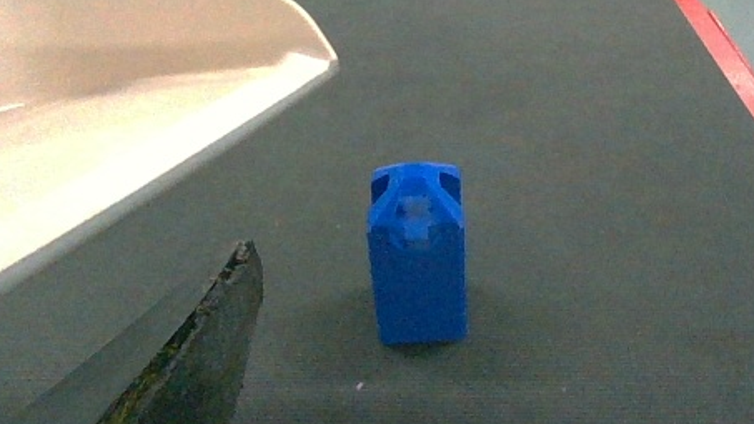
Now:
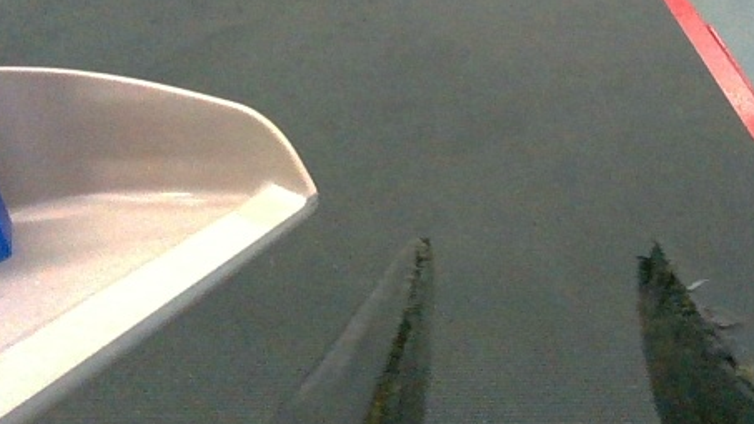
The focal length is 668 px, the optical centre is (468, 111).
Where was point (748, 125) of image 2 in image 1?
[747, 104]
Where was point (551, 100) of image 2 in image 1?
[553, 77]
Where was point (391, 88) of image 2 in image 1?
[395, 65]
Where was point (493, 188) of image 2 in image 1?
[495, 158]
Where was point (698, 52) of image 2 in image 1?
[698, 35]
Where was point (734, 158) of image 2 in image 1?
[734, 133]
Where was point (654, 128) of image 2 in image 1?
[655, 105]
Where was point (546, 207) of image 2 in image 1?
[547, 175]
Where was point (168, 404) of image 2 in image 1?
hidden
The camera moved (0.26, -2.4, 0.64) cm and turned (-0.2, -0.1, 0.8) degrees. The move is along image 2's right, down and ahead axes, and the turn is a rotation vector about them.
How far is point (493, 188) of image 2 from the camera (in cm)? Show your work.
Match in image 1: (495, 158)
Lens distortion: small
Corrected for the turn = (495, 158) rotated by (0.2, 0.1, -0.8) degrees = (497, 155)
Disparity in y = 155 - 188 = -33 px
Pixels from centre = 155 - 111 = 44 px
Depth = (focal length * move down - pixels from centre * move ahead) / disparity = (668 * (-2.4) - 44 * 0.64) / (-33) = (-1603.2 - 28.16) / (-33) = -1631.36 / (-33) = 49.4 cm
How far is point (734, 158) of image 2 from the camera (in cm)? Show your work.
Match in image 1: (734, 133)
Lens distortion: small
Corrected for the turn = (734, 133) rotated by (0.2, 0.1, -0.8) degrees = (736, 127)
Disparity in y = 127 - 158 = -31 px
Pixels from centre = 127 - 111 = 16 px
Depth = (focal length * move down - pixels from centre * move ahead) / disparity = (668 * (-2.4) - 16 * 0.64) / (-31) = (-1603.2 - 10.24) / (-31) = -1613.44 / (-31) = 52.0 cm
